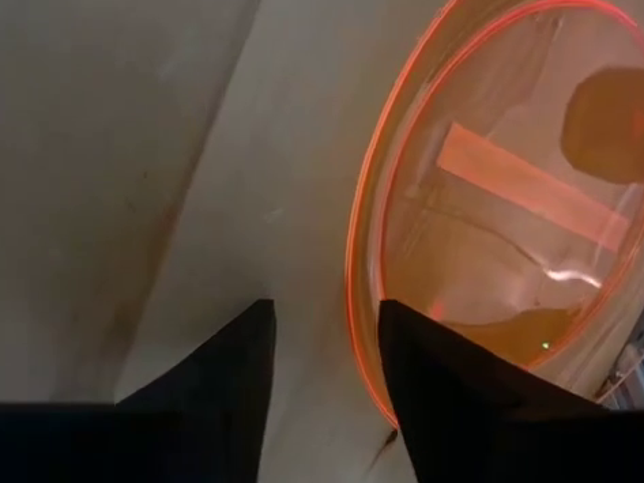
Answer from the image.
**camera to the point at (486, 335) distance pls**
The point at (486, 335) sits about 15.9cm away.

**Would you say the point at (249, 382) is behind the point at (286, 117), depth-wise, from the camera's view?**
No

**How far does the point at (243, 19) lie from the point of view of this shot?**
It's 8.9cm away.

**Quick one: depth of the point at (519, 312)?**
That's 16.7cm.

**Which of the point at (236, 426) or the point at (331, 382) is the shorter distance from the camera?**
The point at (236, 426) sits closer.

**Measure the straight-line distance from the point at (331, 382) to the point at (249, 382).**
6.4cm or so.

